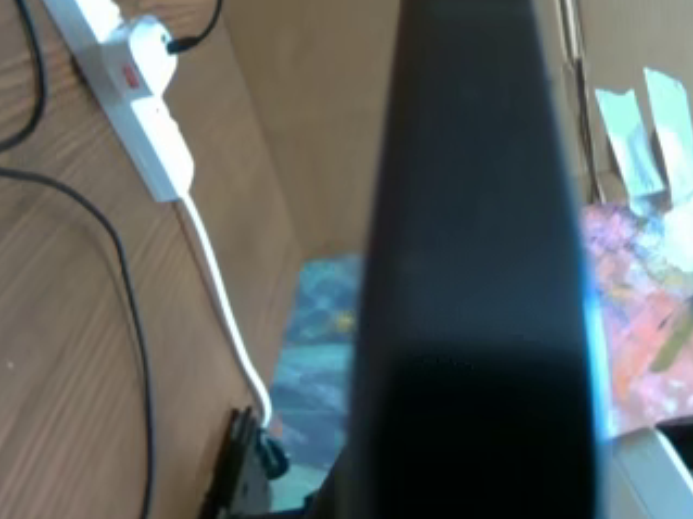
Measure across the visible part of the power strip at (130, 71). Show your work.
Real size: about 6.5 cm
Edges: (93, 92), (167, 51)
Size in pixels = sqrt((167 - 93)^2 + (92 - 51)^2) = 85 px
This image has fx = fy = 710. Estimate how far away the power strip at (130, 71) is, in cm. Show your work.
Distance from the camera = focal length * real size / size in pixels = 710 * 6.5 / 85 = 54.3 cm
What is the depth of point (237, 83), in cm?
92.0
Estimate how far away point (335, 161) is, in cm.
101.6
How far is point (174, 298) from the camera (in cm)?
61.0
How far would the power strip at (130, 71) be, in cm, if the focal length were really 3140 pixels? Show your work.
Distance from the camera = focal length * real size / size in pixels = 3140 * 6.5 / 85 = 240.1 cm
